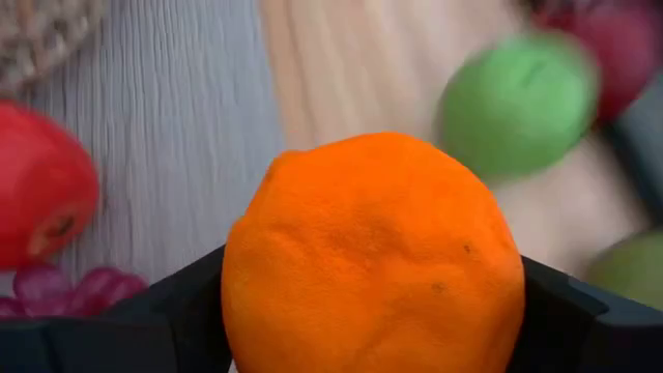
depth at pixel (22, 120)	5.2 in.
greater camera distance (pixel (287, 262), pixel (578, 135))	Pixel (578, 135).
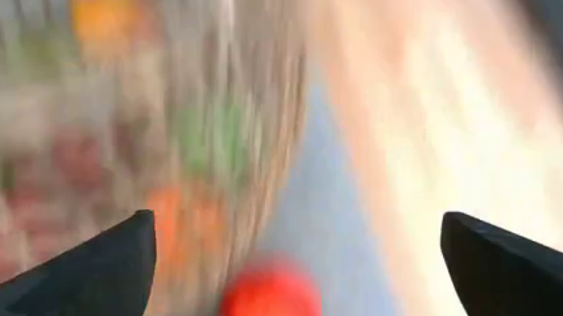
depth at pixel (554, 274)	2.9 in.
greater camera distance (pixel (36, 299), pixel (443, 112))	Pixel (443, 112).
